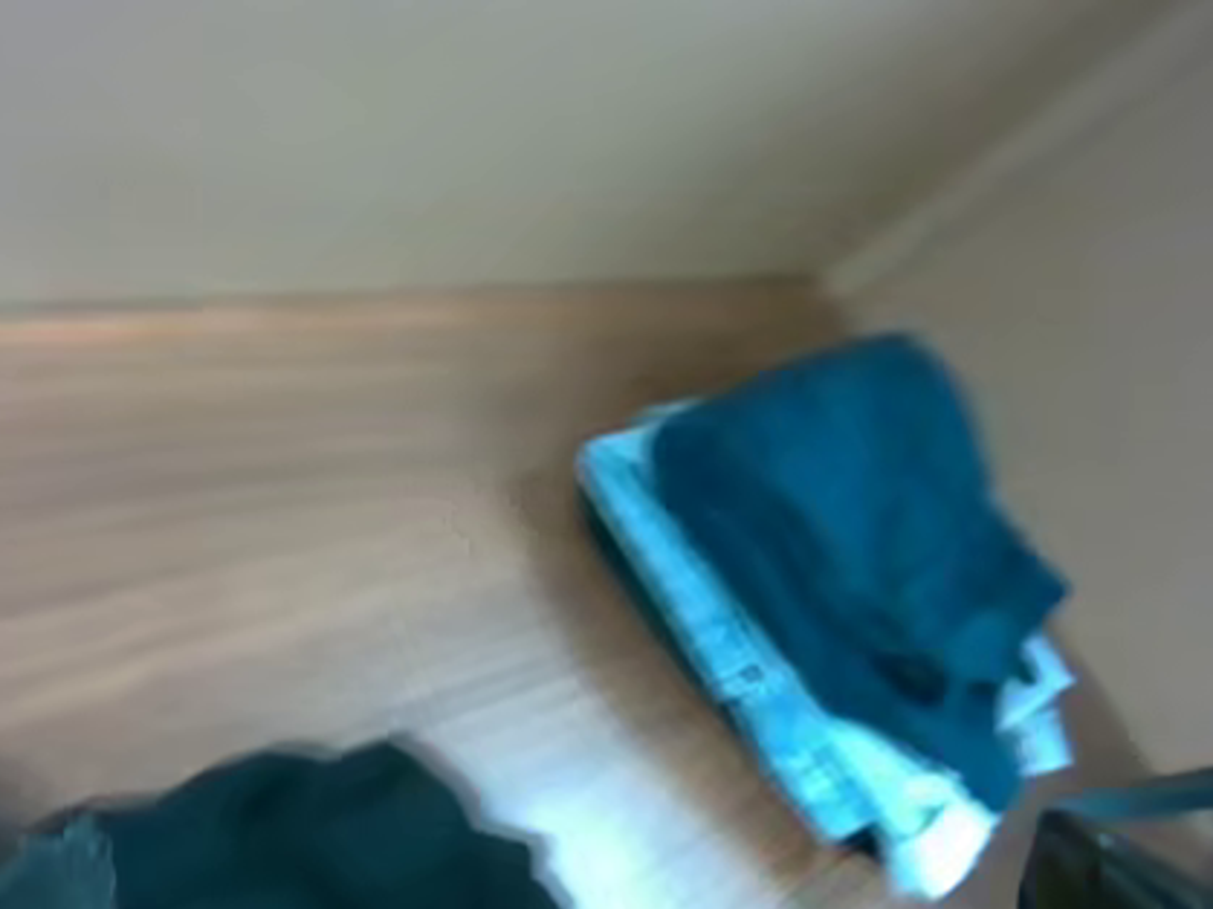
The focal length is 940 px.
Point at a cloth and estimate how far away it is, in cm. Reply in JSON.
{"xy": [820, 467], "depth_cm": 48.1}
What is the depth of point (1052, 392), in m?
0.741
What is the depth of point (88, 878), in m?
0.091
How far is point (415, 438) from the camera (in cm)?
49.7
